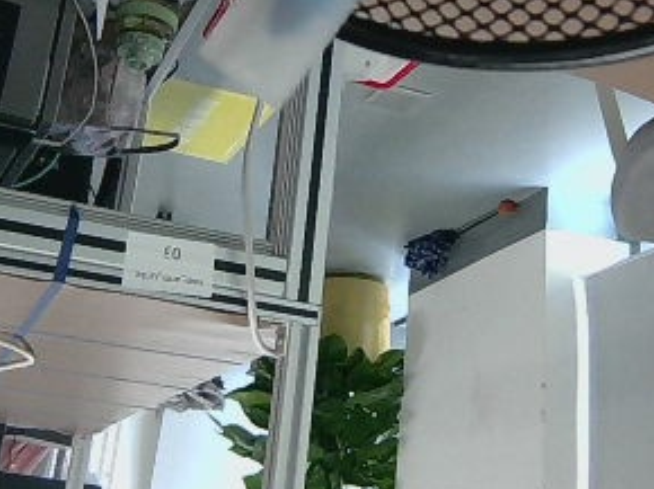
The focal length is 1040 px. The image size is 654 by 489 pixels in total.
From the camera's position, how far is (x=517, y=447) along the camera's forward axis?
287.4 centimetres

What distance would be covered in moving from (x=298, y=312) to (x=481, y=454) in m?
2.20

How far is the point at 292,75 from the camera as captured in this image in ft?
0.50

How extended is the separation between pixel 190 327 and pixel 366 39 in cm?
86.3

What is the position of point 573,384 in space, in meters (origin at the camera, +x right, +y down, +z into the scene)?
(0.664, 0.374, 2.812)

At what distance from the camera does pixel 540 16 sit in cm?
17.9

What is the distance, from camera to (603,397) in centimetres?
268.3

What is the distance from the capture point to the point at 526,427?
2.85 meters

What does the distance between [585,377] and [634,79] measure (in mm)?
2507

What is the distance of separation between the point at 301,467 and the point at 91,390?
63.7 cm

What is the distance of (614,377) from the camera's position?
8.717 feet

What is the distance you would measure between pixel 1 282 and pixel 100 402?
746 millimetres

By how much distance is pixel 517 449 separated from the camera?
2.87 metres

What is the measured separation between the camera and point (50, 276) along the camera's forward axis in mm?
900

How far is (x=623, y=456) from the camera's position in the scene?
8.418 ft

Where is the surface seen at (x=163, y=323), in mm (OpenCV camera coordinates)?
(-158, 75, 1018)

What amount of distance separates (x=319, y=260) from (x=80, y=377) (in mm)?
533

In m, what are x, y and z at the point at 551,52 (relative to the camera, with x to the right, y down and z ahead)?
(0.039, -0.034, 0.180)
